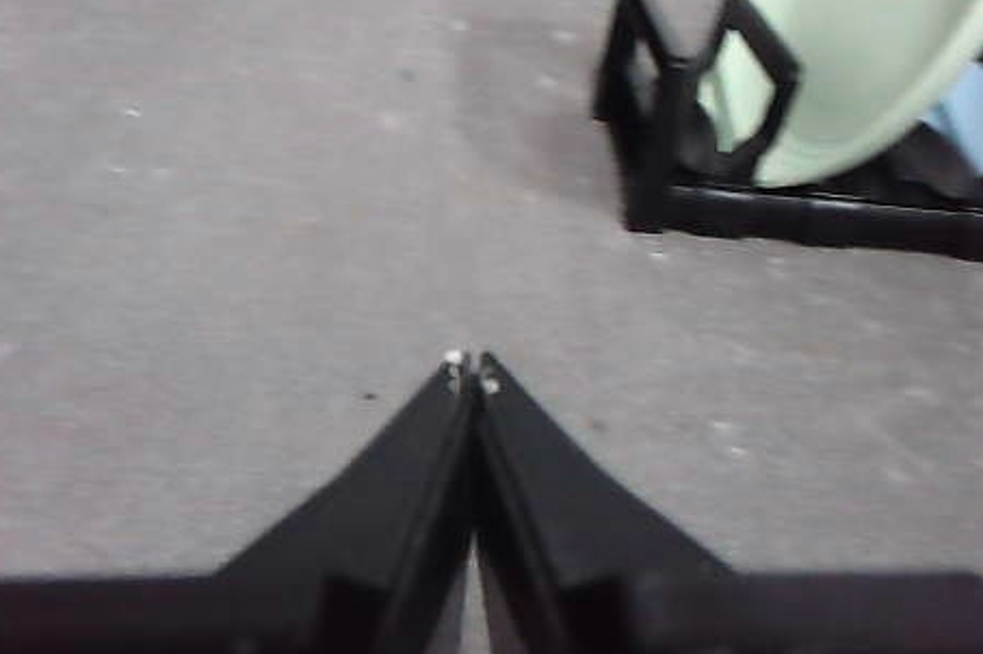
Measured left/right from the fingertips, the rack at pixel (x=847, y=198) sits 0.16 metres to the right.
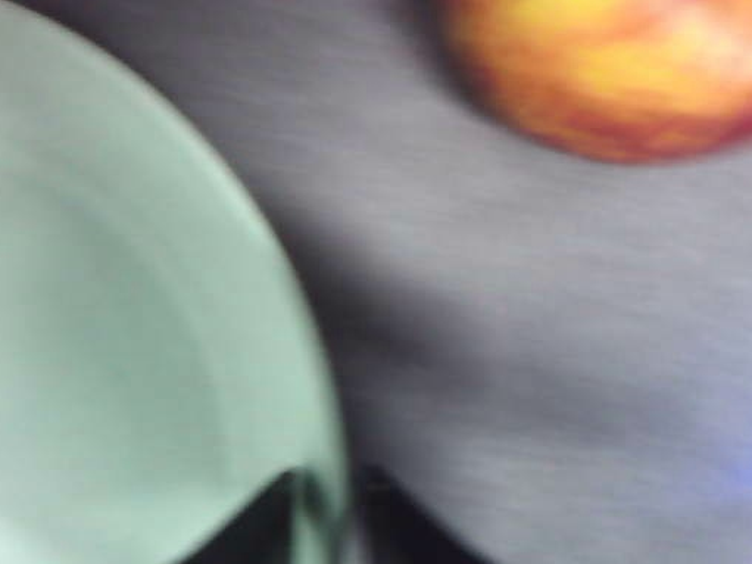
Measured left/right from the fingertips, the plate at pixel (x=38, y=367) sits 0.07 metres to the left.
